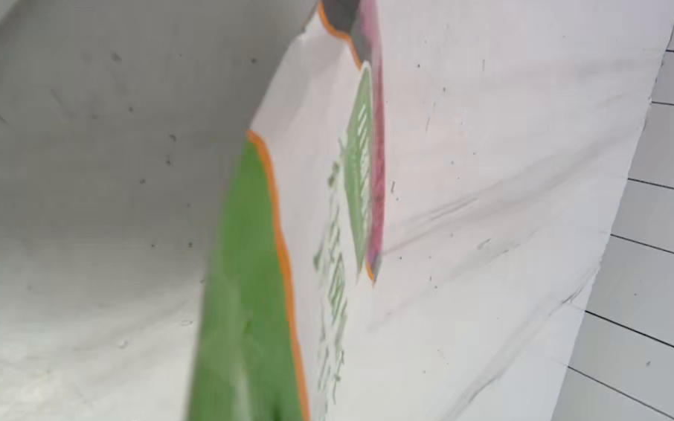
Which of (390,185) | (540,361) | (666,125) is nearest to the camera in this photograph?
(390,185)

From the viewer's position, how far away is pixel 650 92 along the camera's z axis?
53.4cm

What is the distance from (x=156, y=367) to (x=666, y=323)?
1.884 feet

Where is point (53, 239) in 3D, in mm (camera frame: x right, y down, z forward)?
(-66, 6, 110)

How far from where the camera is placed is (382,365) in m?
0.253

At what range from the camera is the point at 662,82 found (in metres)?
0.575

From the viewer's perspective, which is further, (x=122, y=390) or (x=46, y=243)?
(x=122, y=390)

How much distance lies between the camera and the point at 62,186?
108 mm

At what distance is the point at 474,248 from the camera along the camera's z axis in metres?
0.300

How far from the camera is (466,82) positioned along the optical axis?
0.241 metres

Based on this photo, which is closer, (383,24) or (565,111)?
(383,24)

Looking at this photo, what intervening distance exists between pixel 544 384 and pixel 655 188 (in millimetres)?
238

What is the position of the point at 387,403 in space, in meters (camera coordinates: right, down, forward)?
(0.023, 0.091, 0.267)

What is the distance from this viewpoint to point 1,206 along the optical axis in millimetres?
99

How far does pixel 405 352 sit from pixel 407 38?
14.8 cm

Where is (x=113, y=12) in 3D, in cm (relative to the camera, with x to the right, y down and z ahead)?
(-5.1, -4.2, 10.5)

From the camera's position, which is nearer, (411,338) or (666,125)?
(411,338)

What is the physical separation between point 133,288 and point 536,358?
1.347 feet

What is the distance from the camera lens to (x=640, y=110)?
52.0 centimetres

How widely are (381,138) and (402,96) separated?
0.065 feet

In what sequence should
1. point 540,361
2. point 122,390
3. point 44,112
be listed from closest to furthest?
point 44,112 → point 122,390 → point 540,361

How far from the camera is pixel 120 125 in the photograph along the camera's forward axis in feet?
0.375

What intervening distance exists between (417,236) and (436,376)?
10.0 cm
